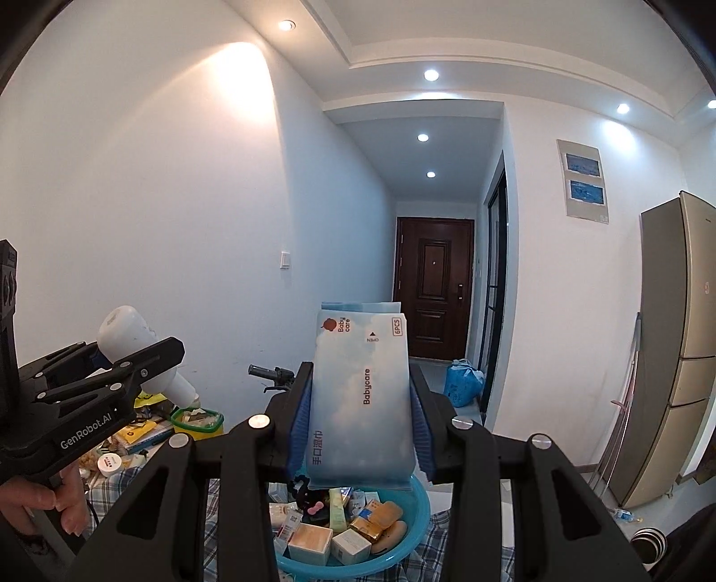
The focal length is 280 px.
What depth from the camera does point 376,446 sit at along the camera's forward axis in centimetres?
9.5

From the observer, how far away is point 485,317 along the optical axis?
2.913 m

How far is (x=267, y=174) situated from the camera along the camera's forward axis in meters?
1.225

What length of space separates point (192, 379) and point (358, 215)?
6.790 feet

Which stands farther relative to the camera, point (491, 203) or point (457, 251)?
point (457, 251)

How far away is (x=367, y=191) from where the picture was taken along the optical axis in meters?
2.689

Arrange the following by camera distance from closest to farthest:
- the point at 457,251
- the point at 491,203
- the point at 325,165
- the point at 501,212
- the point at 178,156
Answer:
1. the point at 178,156
2. the point at 325,165
3. the point at 501,212
4. the point at 491,203
5. the point at 457,251

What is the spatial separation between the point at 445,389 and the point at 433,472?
285.4 centimetres

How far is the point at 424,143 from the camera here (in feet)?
7.077

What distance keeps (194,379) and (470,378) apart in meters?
2.375

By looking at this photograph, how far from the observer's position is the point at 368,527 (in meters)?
0.347

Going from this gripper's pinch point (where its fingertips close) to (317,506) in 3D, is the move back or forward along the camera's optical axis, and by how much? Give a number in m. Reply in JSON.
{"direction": "forward", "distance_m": 0.276}

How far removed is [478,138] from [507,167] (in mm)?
635

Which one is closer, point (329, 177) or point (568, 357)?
point (568, 357)

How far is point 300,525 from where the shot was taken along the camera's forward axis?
33.1cm

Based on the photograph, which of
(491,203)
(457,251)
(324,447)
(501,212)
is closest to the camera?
(324,447)

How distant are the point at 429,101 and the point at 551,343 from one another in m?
1.657

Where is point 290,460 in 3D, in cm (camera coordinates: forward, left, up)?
(6.9, 1.9, -4.7)

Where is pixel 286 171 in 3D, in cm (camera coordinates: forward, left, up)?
(136.3, 38.3, 69.7)

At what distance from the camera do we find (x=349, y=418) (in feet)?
0.333

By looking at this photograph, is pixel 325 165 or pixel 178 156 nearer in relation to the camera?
pixel 178 156

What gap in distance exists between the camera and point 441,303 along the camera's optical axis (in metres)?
4.009

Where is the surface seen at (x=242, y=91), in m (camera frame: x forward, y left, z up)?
(0.911, 0.516, 0.945)

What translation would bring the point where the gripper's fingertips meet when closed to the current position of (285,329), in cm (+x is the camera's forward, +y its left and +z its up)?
(141.1, 40.7, -13.9)

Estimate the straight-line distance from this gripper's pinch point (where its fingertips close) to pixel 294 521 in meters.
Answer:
0.373

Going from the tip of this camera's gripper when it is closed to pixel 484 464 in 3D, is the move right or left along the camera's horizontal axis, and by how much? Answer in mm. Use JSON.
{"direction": "right", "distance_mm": 33}

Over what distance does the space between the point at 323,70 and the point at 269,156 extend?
726 millimetres
